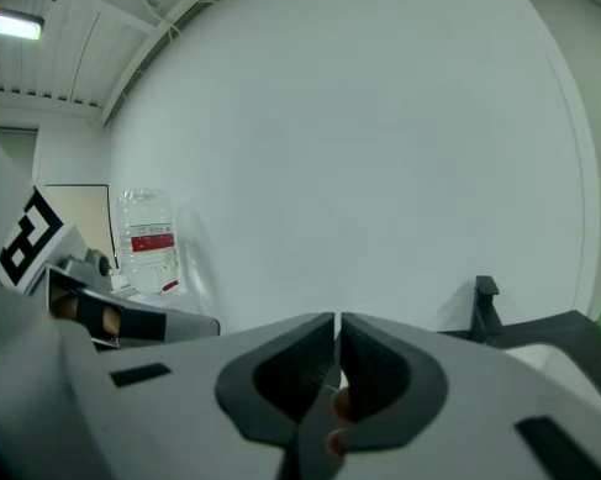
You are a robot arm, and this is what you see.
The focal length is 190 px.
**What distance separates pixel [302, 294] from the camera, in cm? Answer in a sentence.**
Pixel [302, 294] lies at roughly 60.4 centimetres from the camera.

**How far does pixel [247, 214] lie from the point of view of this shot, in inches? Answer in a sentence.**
The z-distance from the camera to pixel [247, 214] is 25.9 inches.

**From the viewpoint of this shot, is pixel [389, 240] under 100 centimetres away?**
Yes

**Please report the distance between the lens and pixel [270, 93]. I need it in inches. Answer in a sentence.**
Pixel [270, 93] has a depth from the camera of 21.4 inches.

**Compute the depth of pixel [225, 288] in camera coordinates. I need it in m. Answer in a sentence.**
Seen from the camera, pixel [225, 288] lies at a depth of 0.784 metres.

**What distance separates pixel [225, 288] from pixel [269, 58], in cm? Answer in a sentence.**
Measured point to point, pixel [225, 288] and pixel [269, 58] are 92.6 centimetres apart.

